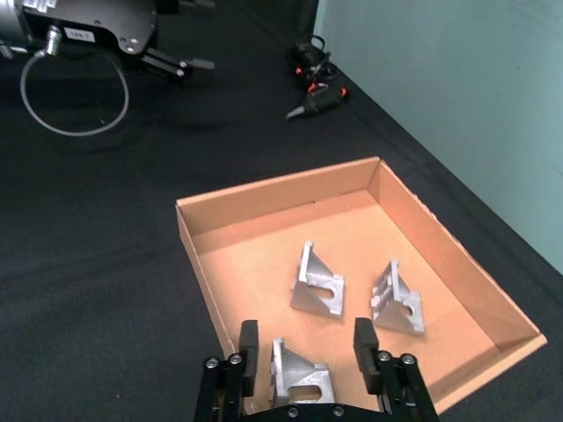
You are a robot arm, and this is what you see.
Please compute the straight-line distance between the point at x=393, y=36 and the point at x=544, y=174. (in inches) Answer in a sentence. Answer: The distance of the point at x=393, y=36 from the point at x=544, y=174 is about 17.6 inches.
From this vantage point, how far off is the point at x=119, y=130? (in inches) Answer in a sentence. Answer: In camera coordinates, the point at x=119, y=130 has a depth of 14.4 inches.
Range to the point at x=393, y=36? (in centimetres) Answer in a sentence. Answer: Seen from the camera, the point at x=393, y=36 lies at a depth of 79.3 centimetres.
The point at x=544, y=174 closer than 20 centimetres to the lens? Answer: No.
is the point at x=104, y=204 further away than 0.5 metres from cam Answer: No.
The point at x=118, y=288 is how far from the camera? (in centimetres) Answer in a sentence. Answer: The point at x=118, y=288 lies at roughly 25.3 centimetres from the camera.
